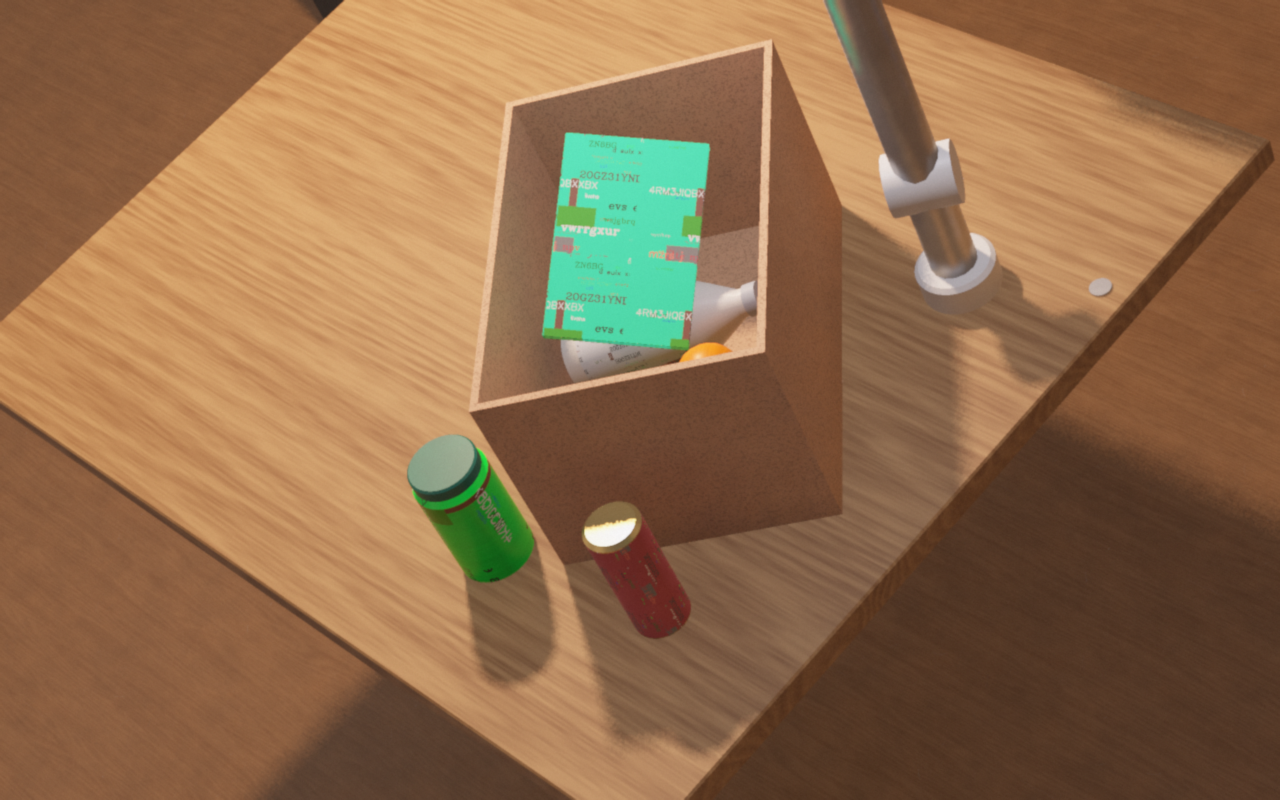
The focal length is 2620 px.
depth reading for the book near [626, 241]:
2.3 m
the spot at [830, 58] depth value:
2.7 m
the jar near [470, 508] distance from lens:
2.3 m
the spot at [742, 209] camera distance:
2.5 m
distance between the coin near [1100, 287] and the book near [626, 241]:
0.4 m
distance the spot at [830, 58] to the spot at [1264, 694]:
0.9 m
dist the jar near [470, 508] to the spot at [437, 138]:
0.6 m
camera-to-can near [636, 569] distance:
2.2 m
